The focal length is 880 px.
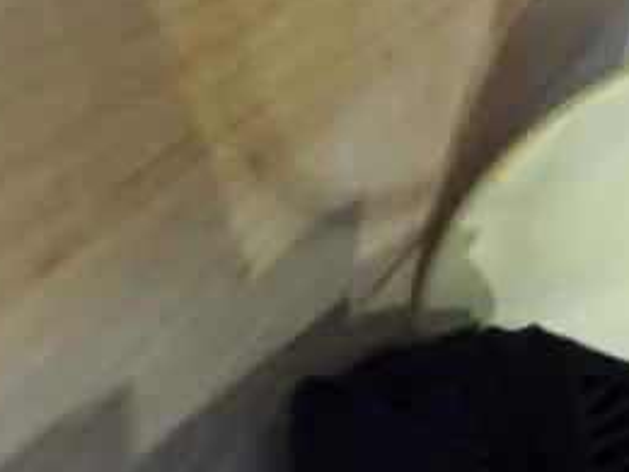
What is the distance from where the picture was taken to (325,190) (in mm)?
137

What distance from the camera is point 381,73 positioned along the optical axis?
0.458ft

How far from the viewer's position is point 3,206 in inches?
3.19

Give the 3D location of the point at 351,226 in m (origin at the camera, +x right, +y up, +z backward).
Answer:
(0.006, 0.002, -0.150)

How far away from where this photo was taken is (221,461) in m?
0.141

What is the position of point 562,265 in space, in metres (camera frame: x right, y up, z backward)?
(0.055, -0.007, -0.200)

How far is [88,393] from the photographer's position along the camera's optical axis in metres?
0.103

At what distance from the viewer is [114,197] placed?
0.095 m

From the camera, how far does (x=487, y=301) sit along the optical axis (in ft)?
0.632

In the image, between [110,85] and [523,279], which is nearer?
[110,85]

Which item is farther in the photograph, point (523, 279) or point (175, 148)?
point (523, 279)

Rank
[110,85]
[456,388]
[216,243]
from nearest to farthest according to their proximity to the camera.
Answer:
[110,85], [216,243], [456,388]

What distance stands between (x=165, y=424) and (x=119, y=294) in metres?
0.028

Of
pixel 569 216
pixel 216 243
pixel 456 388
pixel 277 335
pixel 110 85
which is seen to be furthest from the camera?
pixel 569 216

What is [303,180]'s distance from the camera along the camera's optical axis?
0.130 m

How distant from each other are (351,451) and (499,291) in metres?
0.062

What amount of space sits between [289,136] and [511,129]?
0.097m

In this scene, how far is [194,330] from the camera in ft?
0.389

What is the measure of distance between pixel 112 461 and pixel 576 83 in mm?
177

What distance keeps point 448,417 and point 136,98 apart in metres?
0.095

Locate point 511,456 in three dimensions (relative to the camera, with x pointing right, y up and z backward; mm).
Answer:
(34, -39, -155)

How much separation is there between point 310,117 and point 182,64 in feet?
0.105

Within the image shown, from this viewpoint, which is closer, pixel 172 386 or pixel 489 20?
pixel 172 386
